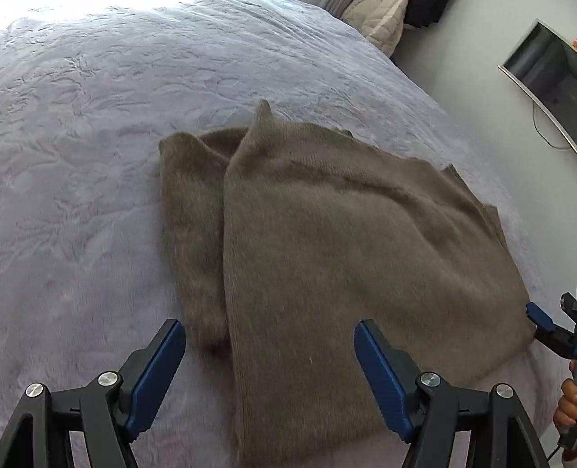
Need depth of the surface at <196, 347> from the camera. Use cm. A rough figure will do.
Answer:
roughly 13 cm
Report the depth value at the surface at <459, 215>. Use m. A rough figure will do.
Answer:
roughly 0.32 m
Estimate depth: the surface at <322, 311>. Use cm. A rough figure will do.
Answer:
roughly 15 cm
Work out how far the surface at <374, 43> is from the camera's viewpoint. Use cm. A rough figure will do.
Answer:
roughly 122 cm
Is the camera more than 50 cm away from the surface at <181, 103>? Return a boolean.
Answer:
false
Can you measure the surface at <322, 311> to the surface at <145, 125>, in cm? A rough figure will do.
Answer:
roughly 20 cm
